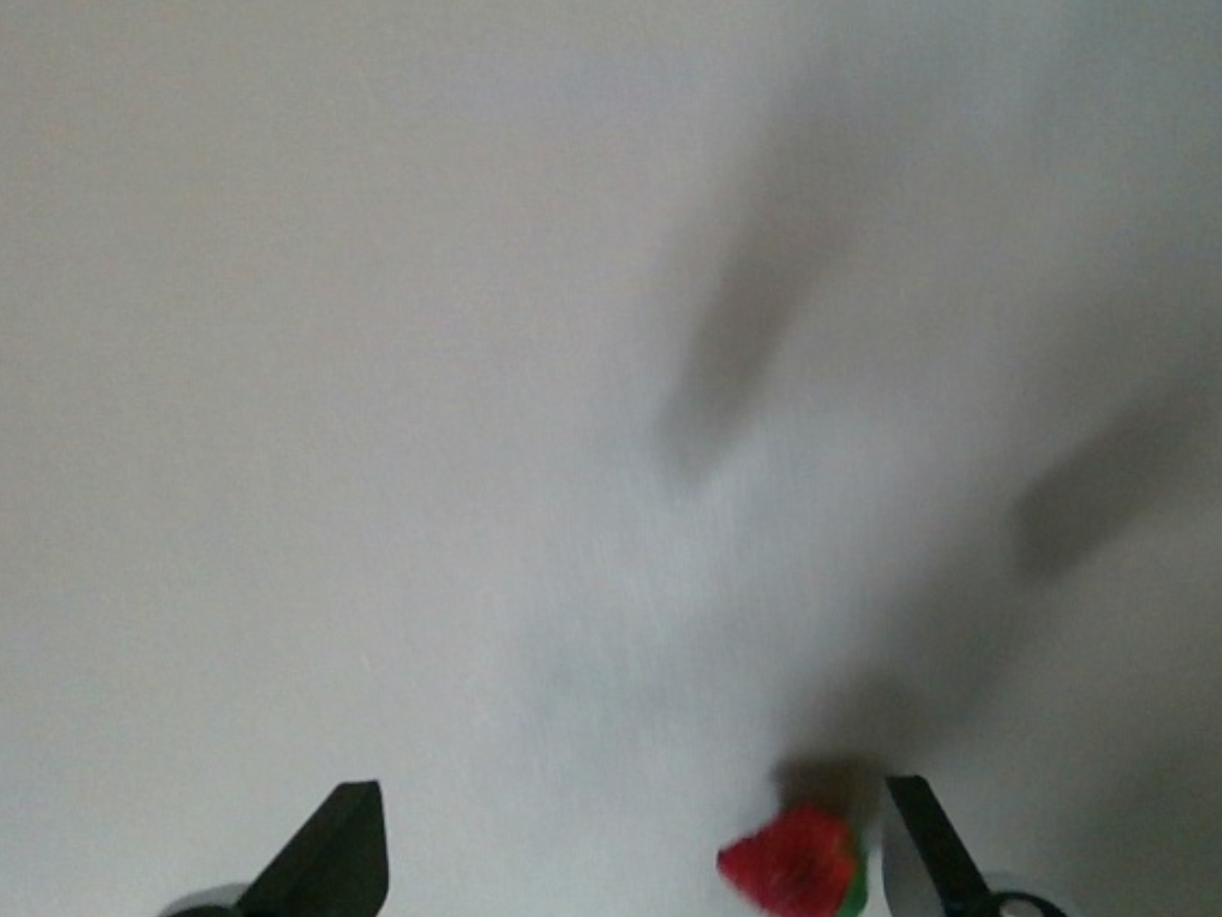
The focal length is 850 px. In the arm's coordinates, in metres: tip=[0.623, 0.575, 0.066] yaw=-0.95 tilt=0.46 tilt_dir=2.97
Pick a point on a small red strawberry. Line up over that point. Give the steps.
Small red strawberry: pixel (799, 867)
Going straight down, the gripper lands at: (711, 647)
Offset right in the image ≈ 0.028 m
Offset up in the image ≈ -0.048 m
Image right, in the arm's axes = (cos(yaw), sin(yaw)) = (cos(-0.95), sin(-0.95)) = (0.582, -0.813)
Image up, in the arm's axes = (-sin(yaw), cos(yaw)) = (0.813, 0.582)
Move = offset right × image right + offset up × image up = 0.028 × (0.582, -0.813) + (-0.048) × (0.813, 0.582) = (-0.023, -0.051) m
Target = tip + move = (0.623, 0.575) + (-0.023, -0.051) = (0.600, 0.524) m
Distance to move = √((-0.023)² + (-0.051)²) = 0.056 m
Lined up to begin with (within 0.02 m)? 0.056 ≥ 0.02, so no
